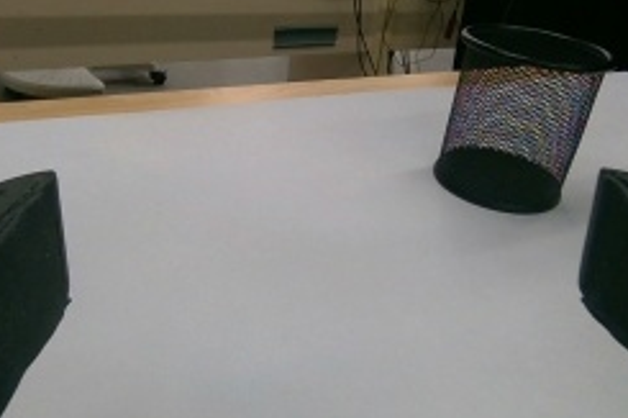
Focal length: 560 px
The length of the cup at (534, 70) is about 0.122m.
